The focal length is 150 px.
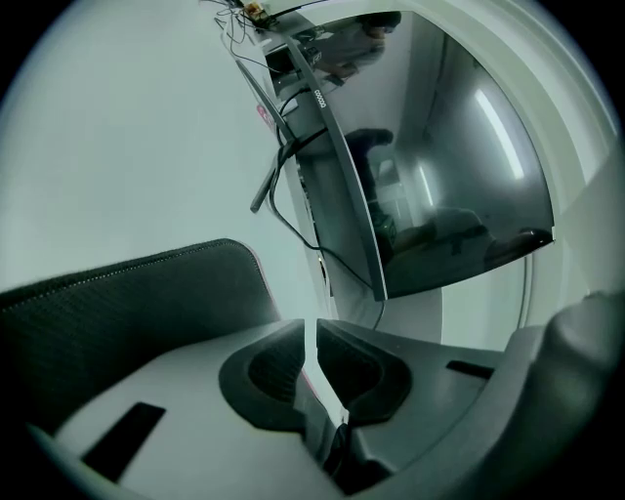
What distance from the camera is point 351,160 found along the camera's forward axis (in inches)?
6.53

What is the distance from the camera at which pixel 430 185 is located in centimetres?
14.1

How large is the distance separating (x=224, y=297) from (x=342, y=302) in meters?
0.267

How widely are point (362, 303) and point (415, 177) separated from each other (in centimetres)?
25.3

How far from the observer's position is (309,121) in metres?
0.256

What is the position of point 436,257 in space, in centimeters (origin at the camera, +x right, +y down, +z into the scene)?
(14.7, 1.1, 14.7)

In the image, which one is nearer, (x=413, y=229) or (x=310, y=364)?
(x=413, y=229)

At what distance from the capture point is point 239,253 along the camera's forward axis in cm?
12.0

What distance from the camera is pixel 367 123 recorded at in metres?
0.154

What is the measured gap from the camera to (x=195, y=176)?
3.55 inches

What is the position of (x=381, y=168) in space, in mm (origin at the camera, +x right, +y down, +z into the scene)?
(82, -96, 157)

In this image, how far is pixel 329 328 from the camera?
0.285 feet

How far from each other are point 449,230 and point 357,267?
7.11 inches

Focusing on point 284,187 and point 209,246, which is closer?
point 209,246

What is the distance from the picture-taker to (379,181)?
0.159 m

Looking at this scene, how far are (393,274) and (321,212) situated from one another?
0.197 metres

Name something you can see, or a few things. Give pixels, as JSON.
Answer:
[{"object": "desk mat", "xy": [128, 303]}]

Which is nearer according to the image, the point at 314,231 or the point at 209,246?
the point at 209,246
